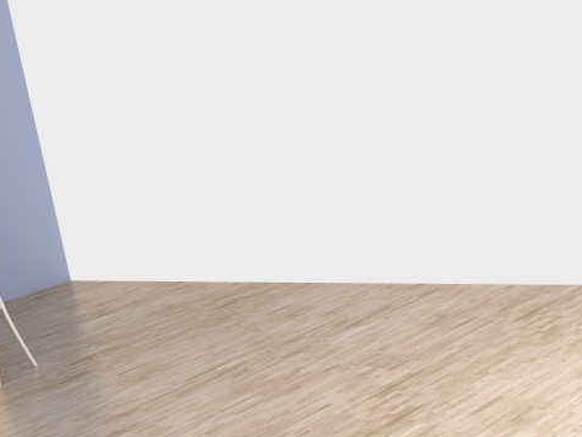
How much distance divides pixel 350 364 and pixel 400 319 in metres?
0.74

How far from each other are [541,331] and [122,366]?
84.7 inches

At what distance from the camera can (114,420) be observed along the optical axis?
4.68 m

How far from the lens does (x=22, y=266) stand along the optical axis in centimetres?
847

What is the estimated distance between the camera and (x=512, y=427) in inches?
147

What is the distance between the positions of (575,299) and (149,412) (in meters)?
2.12

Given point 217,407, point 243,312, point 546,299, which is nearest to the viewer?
point 217,407

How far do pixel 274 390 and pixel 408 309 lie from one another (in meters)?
1.26

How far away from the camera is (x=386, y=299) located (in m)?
6.03

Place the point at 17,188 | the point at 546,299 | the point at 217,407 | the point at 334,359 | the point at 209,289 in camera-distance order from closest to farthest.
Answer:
1. the point at 217,407
2. the point at 334,359
3. the point at 546,299
4. the point at 209,289
5. the point at 17,188

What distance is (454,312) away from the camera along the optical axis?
5.45 meters

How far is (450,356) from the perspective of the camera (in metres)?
4.72

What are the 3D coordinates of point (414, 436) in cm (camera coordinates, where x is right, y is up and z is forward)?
(44, -77, 382)

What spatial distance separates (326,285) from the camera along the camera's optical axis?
6.70 m

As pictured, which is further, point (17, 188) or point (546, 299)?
point (17, 188)

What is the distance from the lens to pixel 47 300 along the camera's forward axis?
804cm

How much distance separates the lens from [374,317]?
5.66m

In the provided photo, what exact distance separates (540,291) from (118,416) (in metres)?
2.24

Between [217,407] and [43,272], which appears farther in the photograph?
[43,272]

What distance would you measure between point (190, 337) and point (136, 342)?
343 mm

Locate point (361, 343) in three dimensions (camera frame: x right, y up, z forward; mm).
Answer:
(338, -598, 5193)

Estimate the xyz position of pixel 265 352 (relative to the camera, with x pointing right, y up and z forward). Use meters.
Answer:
(-0.13, -0.66, 5.36)

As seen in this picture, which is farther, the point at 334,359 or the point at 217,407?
the point at 334,359
